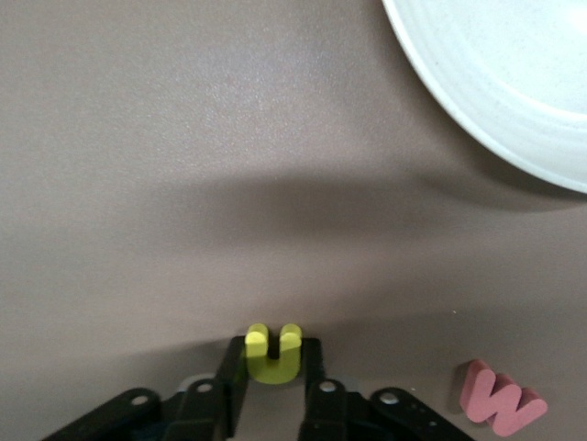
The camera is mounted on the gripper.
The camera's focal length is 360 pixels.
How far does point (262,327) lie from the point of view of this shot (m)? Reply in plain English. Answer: From where the picture was taken, point (262,327) is about 0.153m away.
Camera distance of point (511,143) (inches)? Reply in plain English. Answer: Point (511,143) appears at a camera distance of 4.7in.
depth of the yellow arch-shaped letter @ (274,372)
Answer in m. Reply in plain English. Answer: Measured from the camera, the yellow arch-shaped letter @ (274,372) is 0.150m away.
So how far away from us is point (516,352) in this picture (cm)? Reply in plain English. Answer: The depth of point (516,352) is 15.6cm.
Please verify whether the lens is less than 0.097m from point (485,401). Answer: no
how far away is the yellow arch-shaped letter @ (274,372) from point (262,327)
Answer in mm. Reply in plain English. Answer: Straight-line distance, point (262,327) to the yellow arch-shaped letter @ (274,372): 19mm.
